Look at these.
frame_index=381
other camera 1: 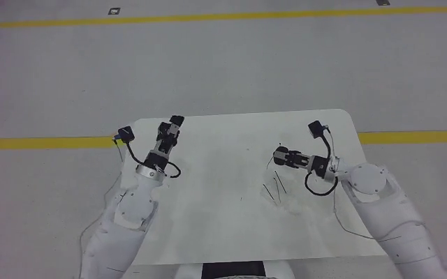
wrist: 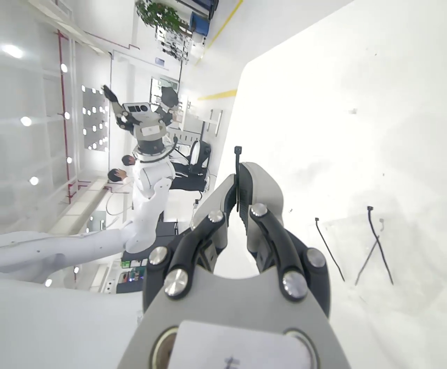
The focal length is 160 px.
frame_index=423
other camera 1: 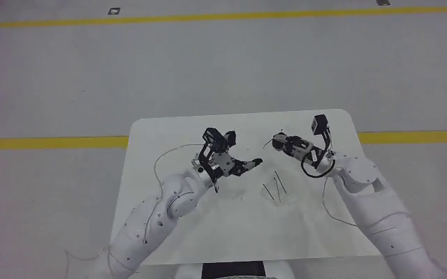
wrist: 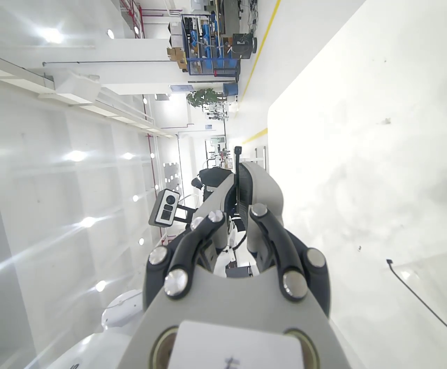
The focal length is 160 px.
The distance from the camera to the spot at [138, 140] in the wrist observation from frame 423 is 657.7 cm.
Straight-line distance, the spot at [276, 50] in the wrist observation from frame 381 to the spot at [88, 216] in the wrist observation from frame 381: 761.9 cm.
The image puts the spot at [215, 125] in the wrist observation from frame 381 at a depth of 307.9 cm.
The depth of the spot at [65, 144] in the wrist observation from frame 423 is 409.5 cm.
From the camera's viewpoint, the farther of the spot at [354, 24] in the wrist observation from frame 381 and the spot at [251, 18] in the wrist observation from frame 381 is the spot at [251, 18] in the wrist observation from frame 381.
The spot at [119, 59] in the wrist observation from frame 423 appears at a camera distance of 429.8 cm.
